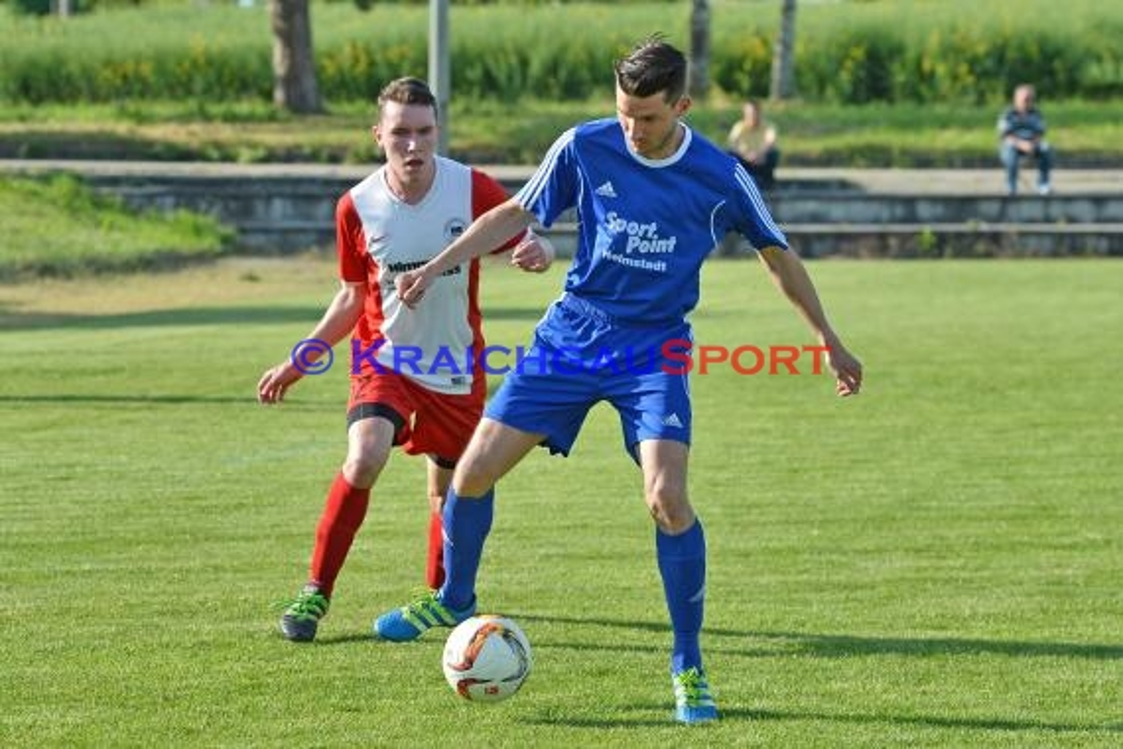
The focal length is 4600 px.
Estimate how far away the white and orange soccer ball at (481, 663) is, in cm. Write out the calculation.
Edges: (441, 658), (531, 658)
Real span ~ 27.7 cm
Span in the image = 531 - 441 = 90 px
Distance from the camera = focal length * real span / span in the image = 4600 * 27.7 / 90 = 1415.8 cm
